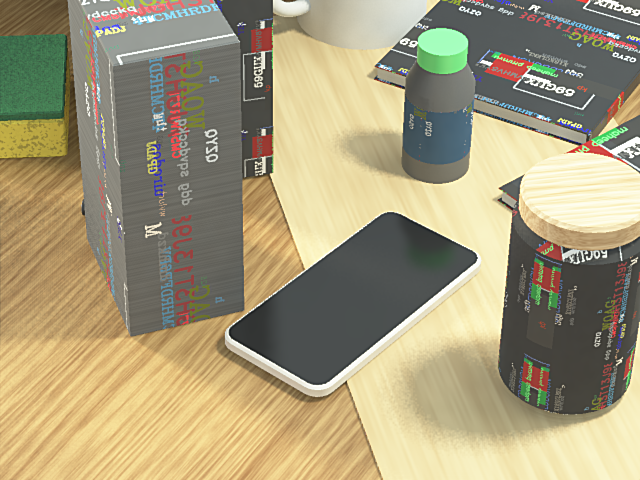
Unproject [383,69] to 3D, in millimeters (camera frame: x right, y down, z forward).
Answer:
(42, -113, 1258)

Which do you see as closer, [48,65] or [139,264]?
[139,264]

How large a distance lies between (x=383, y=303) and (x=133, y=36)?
0.22 meters

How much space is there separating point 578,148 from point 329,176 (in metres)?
0.16

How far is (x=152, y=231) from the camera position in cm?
102.5

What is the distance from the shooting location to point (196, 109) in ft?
3.24

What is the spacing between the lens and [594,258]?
0.95 meters

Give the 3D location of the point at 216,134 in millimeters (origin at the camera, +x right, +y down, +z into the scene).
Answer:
(-54, -55, 1001)

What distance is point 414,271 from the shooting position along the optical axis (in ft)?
3.60

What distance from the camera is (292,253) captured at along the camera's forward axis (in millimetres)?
1126

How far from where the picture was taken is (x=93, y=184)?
1074 mm

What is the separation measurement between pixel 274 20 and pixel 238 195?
32.0 centimetres

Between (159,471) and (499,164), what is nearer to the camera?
(159,471)

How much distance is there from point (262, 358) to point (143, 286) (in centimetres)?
7.7

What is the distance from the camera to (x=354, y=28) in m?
1.29

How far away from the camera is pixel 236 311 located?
42.59 inches

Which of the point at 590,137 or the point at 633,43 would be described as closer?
the point at 590,137

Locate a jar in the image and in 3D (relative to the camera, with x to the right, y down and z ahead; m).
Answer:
(572, 284), at (0.127, 0.022, 0.955)

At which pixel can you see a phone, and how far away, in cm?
[352, 303], 107.5 cm
